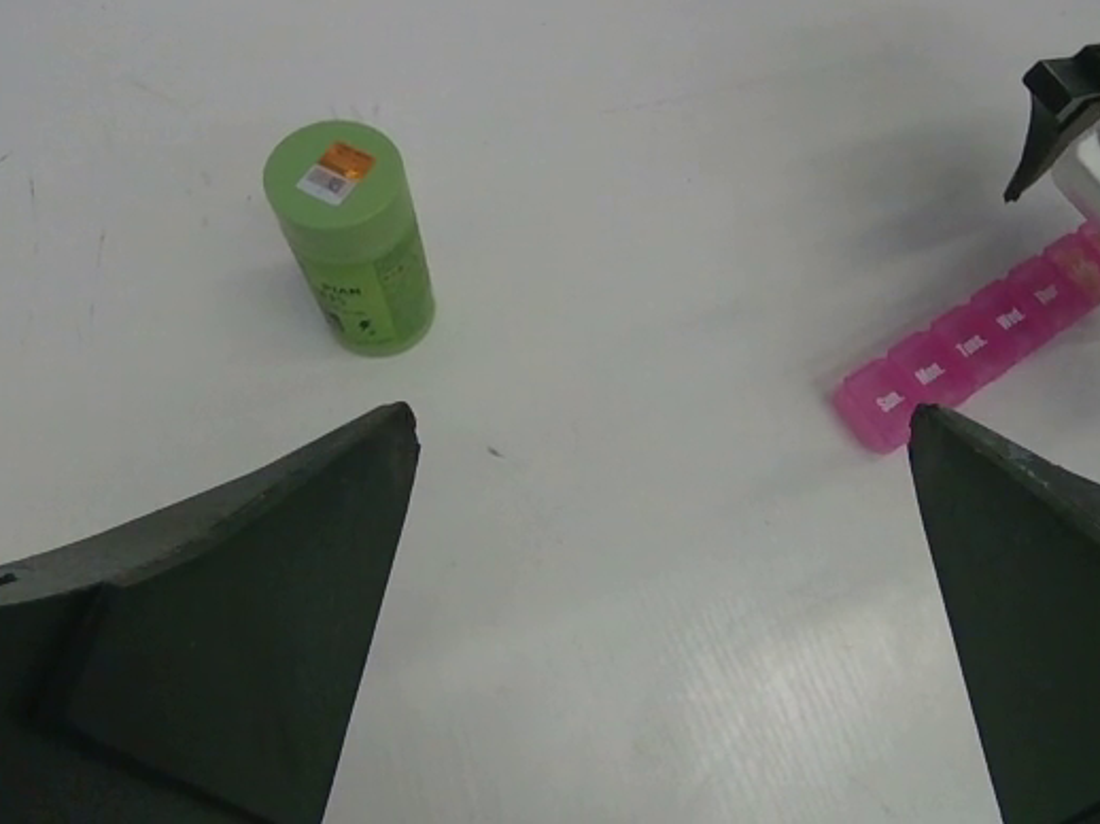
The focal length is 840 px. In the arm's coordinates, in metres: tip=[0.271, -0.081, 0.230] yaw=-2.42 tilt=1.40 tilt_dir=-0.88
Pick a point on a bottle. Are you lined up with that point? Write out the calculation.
Bottle: at (336, 187)
Spot straight below the gripper: (594, 632)
Error right in the image ≈ -0.103 m
Error up in the image ≈ 0.130 m
Image right, in the arm's axes = (cos(yaw), sin(yaw)) = (cos(-2.42), sin(-2.42)) = (-0.751, -0.661)
Image up, in the arm's axes = (-sin(yaw), cos(yaw)) = (0.661, -0.751)
Move = error right * image right + error up * image up = -0.103 * (-0.751, -0.661) + 0.130 * (0.661, -0.751) = (0.163, -0.030) m
Goal = tip + move = (0.271, -0.081) + (0.163, -0.030) = (0.434, -0.111) m
Distance to move = sqrt(0.163^2 + (-0.030)^2) = 0.166 m
Lined up (within 0.02 m)? 0.166 >= 0.02, so no
